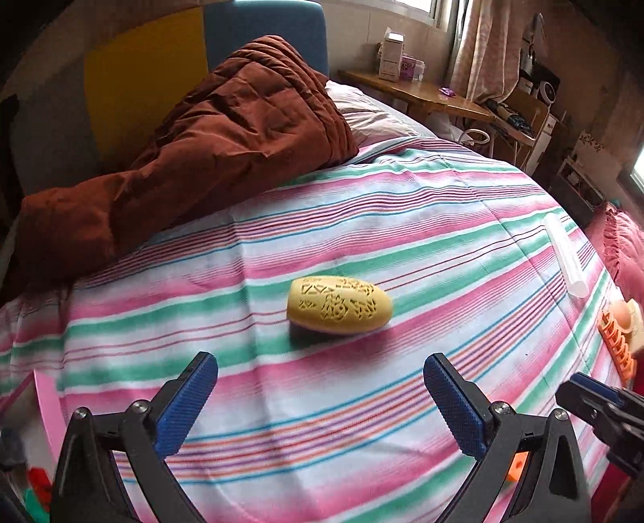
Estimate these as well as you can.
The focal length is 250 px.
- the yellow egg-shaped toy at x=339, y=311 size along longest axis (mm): 73
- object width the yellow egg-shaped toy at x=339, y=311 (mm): 41
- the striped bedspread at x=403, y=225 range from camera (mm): 244
